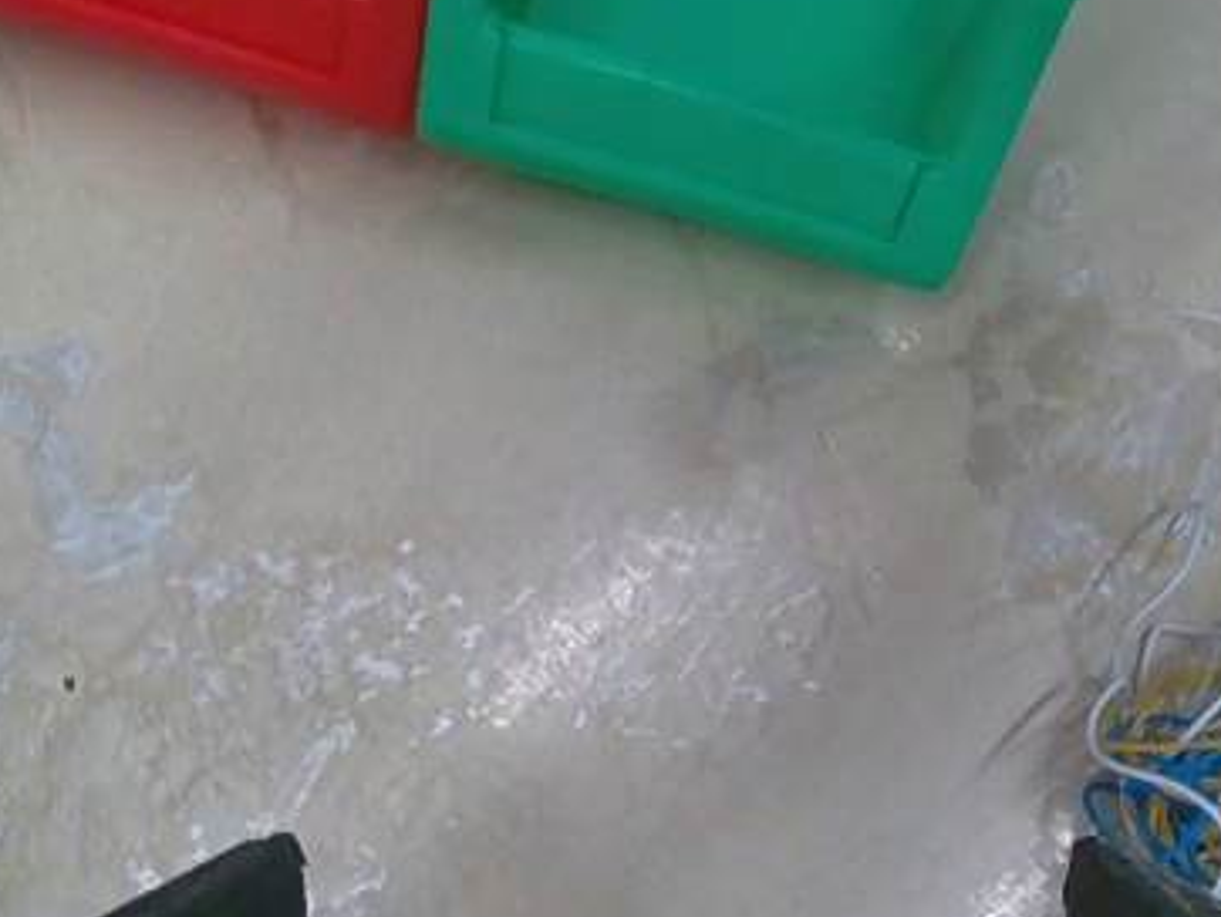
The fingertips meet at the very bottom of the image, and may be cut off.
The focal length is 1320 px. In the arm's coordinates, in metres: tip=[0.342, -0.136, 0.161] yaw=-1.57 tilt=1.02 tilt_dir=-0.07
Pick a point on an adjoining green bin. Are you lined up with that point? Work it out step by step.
Adjoining green bin: pixel (774, 38)
Spot straight below the gripper: (626, 880)
Offset right in the picture ≈ 0.031 m
Offset up in the picture ≈ 0.204 m
Picture right, in the arm's axes = (cos(yaw), sin(yaw)) = (cos(-1.57), sin(-1.57)) = (0.001, -1.000)
Picture up, in the arm's axes = (-sin(yaw), cos(yaw)) = (1.000, 0.001)
Move = offset right × picture right + offset up × picture up = 0.031 × (0.001, -1.000) + 0.204 × (1.000, 0.001) = (0.204, -0.031) m
Target = tip + move = (0.342, -0.136) + (0.204, -0.031) = (0.546, -0.167) m
Length of the move = √(0.204² + (-0.031)²) = 0.206 m
Lined up (within 0.02 m)? 0.206 ≥ 0.02, so no
